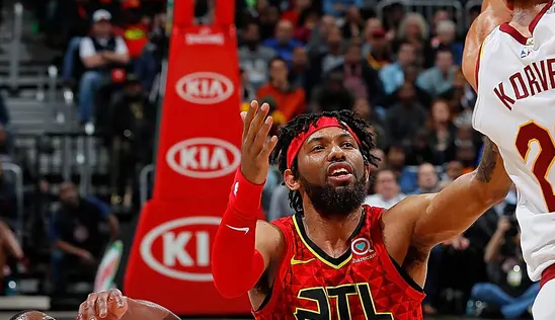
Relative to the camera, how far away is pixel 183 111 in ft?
44.5

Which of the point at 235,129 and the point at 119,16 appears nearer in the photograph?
the point at 235,129

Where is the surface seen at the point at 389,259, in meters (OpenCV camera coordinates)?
(0.39, 0.35, 4.96)

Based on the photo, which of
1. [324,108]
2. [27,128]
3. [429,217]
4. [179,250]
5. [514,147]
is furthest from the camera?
[27,128]

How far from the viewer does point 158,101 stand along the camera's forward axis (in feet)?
53.6

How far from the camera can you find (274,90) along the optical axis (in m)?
16.7

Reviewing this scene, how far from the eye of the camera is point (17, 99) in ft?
64.2

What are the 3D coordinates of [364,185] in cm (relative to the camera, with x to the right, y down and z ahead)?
(30, 9, 502)

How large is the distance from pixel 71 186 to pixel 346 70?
11.7 ft

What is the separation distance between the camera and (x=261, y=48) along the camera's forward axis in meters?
18.4

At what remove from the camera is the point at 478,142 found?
16182mm

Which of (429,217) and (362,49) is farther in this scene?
(362,49)

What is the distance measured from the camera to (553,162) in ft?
12.6

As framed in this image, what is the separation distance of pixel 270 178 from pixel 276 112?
1317mm

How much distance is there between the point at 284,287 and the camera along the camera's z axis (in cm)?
497

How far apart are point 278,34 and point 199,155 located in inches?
205

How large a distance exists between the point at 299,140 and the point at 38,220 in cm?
1199

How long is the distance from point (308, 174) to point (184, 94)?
338 inches

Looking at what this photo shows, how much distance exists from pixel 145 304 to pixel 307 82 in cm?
1214

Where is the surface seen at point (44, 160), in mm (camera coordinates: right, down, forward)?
(-2863, 6, 17822)

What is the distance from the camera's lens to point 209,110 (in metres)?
13.5

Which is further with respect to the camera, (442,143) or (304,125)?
(442,143)

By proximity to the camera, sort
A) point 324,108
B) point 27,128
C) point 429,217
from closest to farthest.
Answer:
point 429,217 < point 324,108 < point 27,128
